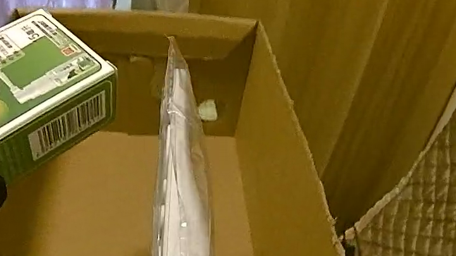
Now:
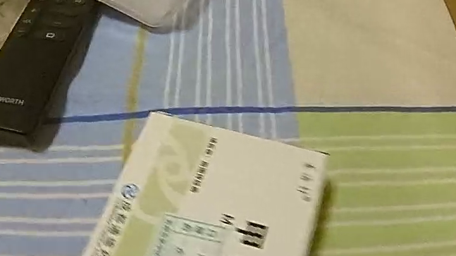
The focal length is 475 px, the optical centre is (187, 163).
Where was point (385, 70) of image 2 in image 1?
out of view
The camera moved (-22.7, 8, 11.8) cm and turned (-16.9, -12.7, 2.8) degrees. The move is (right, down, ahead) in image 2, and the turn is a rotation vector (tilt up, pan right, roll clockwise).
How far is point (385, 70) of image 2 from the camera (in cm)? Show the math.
Match in image 1: out of view, so can't triangulate
Depth ≈ 21.6 cm
